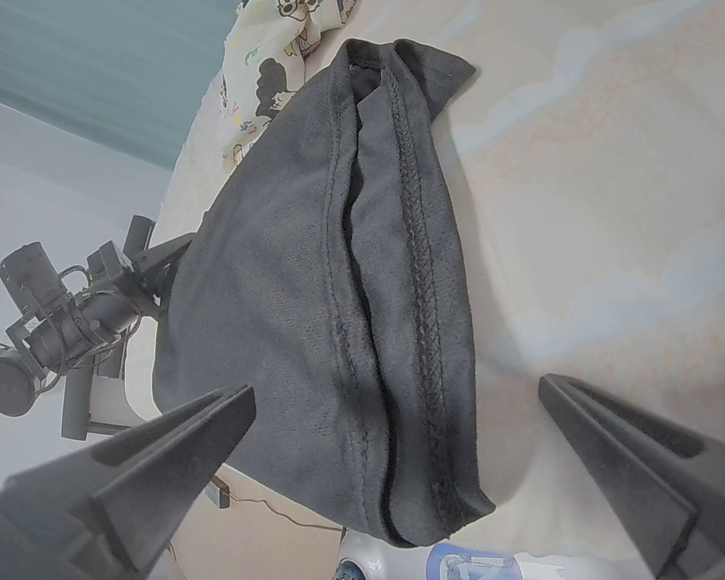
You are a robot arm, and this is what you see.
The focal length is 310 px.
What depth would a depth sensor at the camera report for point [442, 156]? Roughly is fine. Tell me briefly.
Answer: Close to 4 in.
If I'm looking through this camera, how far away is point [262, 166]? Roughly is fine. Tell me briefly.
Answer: Its depth is about 7 in.
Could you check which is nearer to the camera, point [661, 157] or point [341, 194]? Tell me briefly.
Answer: point [661, 157]
